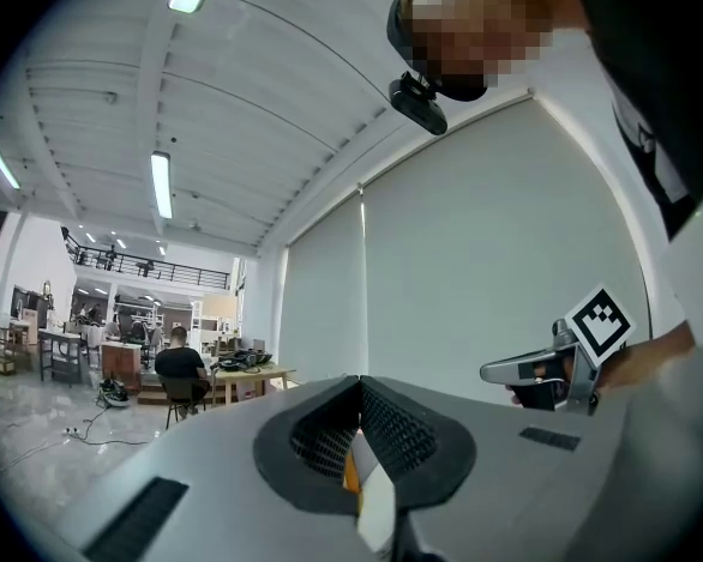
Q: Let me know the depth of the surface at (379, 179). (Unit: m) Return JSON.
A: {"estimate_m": 1.58}
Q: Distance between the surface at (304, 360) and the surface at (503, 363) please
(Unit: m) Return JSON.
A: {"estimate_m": 2.16}
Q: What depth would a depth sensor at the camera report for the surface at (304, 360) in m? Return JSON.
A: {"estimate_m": 2.02}
